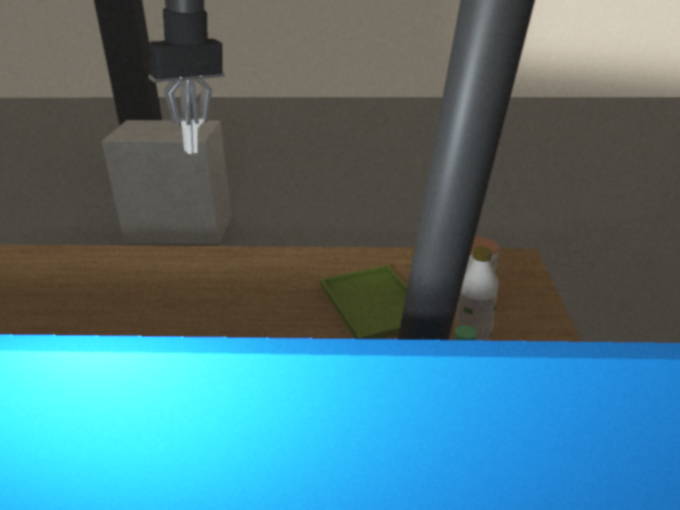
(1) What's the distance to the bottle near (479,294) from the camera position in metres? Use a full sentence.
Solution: The depth of the bottle near (479,294) is 0.987 m.
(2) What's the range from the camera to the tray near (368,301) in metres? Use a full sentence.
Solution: In camera coordinates, the tray near (368,301) has a depth of 1.190 m.
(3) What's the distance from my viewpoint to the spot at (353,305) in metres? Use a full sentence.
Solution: The z-distance from the camera to the spot at (353,305) is 1.179 m.
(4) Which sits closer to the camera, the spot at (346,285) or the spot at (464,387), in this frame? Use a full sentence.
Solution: Comparing the spot at (346,285) and the spot at (464,387), the smaller distance from the camera belongs to the spot at (464,387).
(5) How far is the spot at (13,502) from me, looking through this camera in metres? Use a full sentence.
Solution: The estimated depth of the spot at (13,502) from the camera is 0.563 m.
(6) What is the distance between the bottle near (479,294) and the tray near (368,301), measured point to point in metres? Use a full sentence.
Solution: distance from the bottle near (479,294) to the tray near (368,301) is roughly 0.267 m
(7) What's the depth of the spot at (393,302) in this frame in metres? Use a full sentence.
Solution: In camera coordinates, the spot at (393,302) has a depth of 1.185 m.
